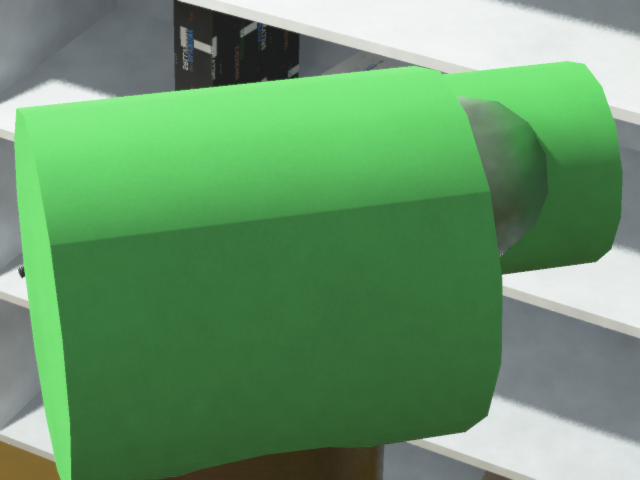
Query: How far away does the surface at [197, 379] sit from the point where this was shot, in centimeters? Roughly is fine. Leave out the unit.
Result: 37
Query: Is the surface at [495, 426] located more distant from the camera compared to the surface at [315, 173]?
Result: Yes.
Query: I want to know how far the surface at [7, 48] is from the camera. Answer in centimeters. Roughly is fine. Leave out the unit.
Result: 207
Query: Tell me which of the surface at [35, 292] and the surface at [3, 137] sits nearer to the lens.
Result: surface at [35, 292]
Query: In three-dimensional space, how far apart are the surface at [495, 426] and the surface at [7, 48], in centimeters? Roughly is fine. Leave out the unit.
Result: 70
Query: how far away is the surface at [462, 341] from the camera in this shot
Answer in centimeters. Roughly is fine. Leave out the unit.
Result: 38
